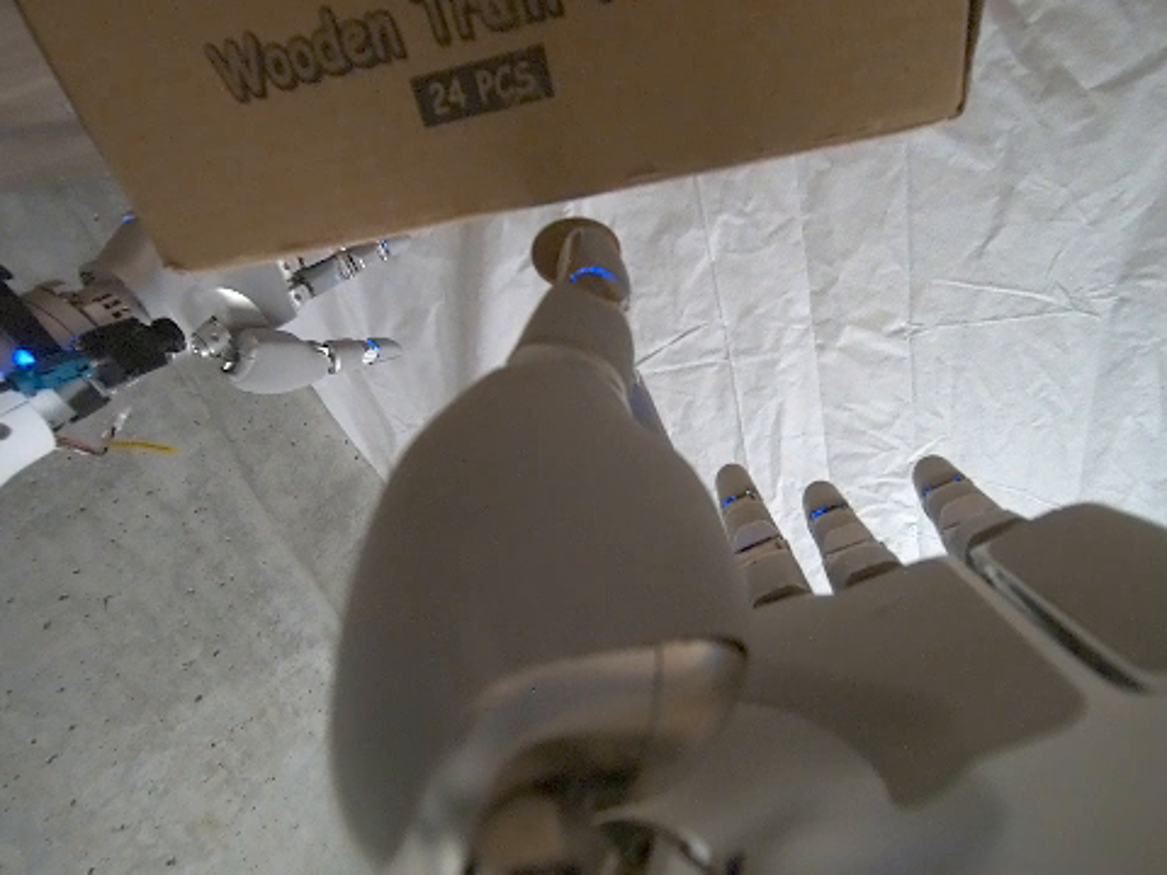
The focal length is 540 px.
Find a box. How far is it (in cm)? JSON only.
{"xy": [305, 122], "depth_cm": 12.5}
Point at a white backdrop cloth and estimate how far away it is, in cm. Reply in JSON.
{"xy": [1078, 290], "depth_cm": 60.5}
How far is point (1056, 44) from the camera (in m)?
0.515
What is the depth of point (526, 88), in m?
0.117
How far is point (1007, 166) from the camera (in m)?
0.570
